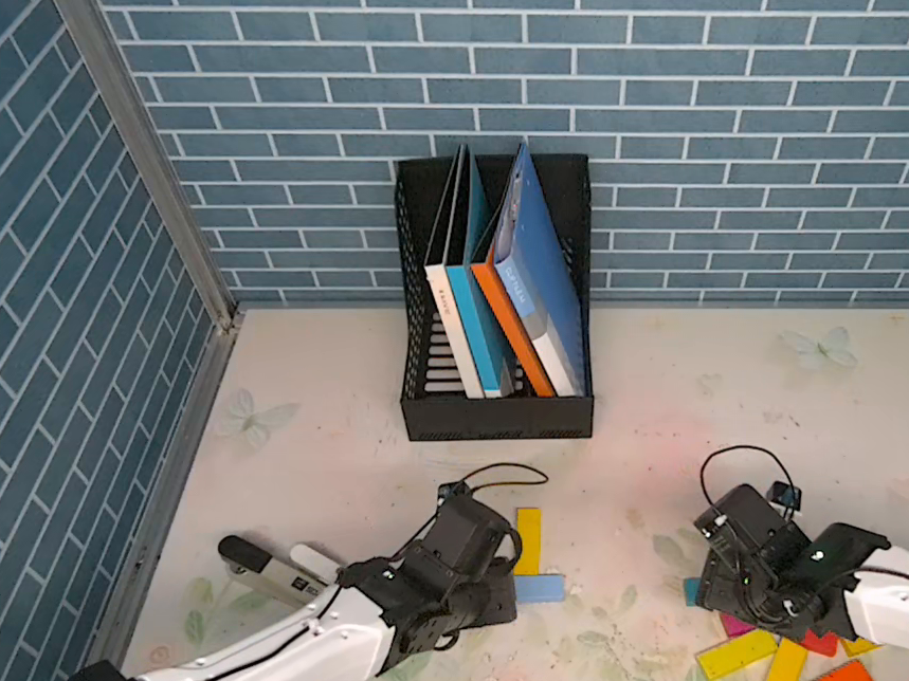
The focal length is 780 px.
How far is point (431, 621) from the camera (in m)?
0.629
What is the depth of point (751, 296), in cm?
127.4
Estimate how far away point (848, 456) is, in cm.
106.9
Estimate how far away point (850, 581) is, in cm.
58.8
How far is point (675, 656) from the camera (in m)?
0.887
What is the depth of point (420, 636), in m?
0.624
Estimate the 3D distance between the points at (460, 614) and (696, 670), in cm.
31.5
